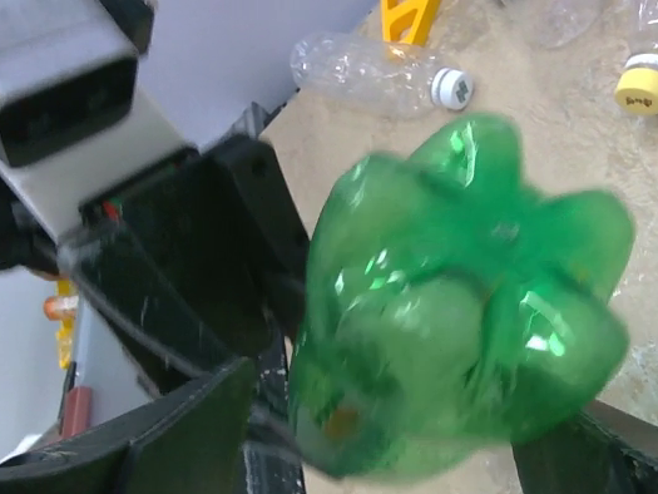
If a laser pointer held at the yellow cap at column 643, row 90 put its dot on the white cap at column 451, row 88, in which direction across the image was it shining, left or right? left
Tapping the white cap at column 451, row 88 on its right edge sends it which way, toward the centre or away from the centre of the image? toward the centre
